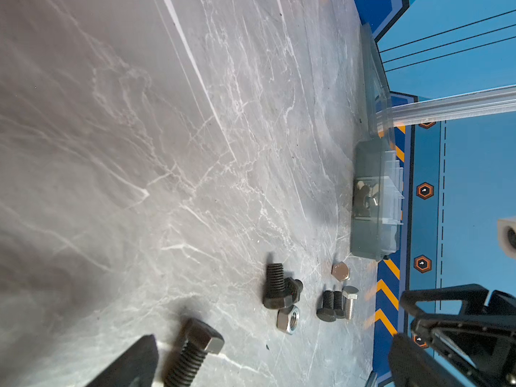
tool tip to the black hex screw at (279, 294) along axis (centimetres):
9.2
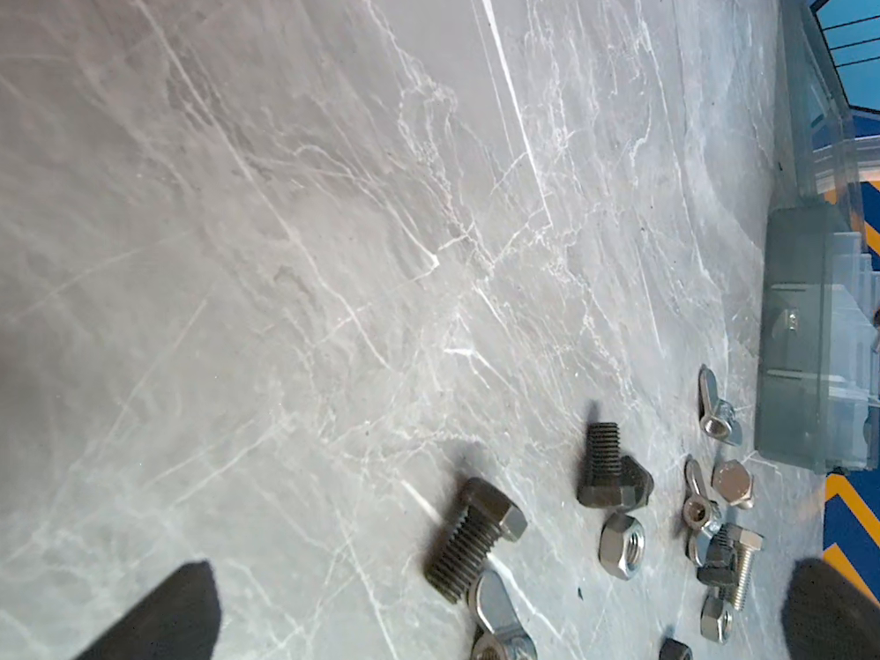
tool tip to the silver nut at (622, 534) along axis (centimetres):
13.2
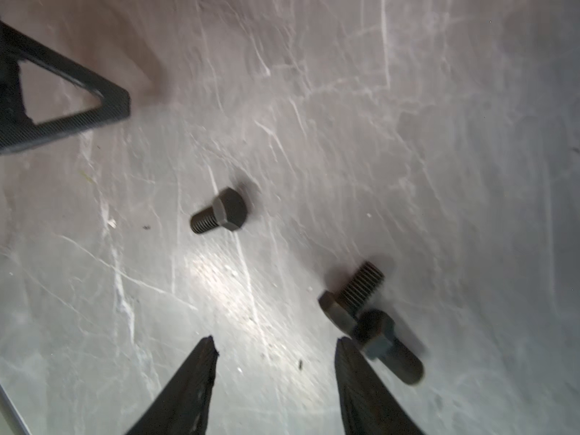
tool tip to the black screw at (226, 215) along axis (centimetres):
5.8
